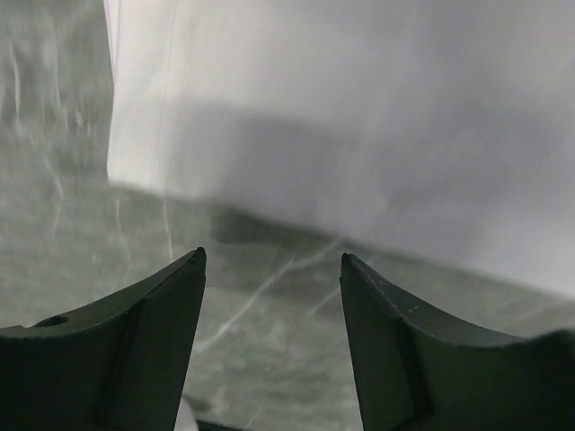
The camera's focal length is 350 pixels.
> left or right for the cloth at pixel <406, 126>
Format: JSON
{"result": "right"}
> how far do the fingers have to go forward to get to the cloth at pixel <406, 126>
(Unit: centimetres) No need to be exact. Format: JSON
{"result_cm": 2}
